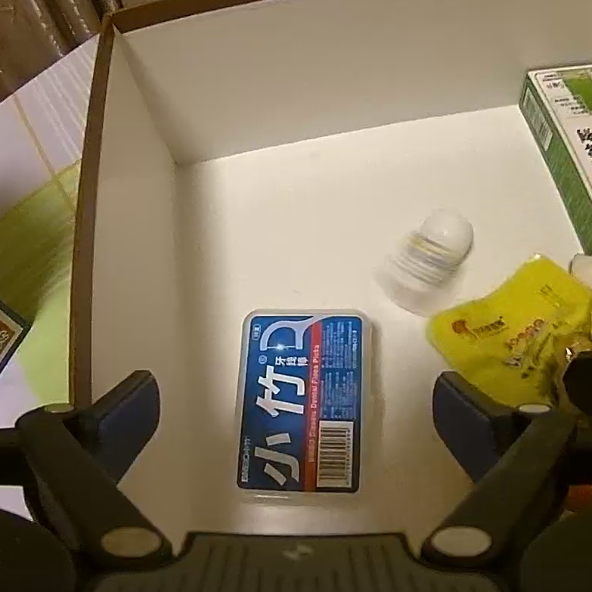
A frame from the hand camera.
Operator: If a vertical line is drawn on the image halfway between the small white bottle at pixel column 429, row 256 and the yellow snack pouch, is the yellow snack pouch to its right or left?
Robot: right
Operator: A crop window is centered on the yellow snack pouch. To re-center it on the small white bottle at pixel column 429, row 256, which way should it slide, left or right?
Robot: left
